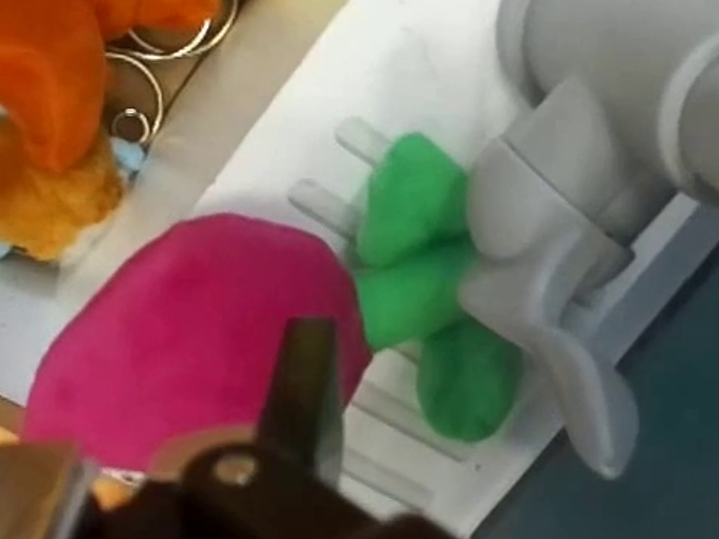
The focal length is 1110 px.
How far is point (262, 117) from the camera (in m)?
0.250
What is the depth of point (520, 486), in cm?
30.2
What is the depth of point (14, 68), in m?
0.266
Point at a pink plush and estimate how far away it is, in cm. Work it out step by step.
Position in the image: (159, 363)
Endpoints: (32, 389), (353, 282)
Size in pixels = sqrt((353 - 32)^2 + (389 - 282)^2) = 338 px
True size: about 7.0 cm
Distance = focal length * true size / size in pixels = 1110 * 7.0 / 338 = 23.0 cm
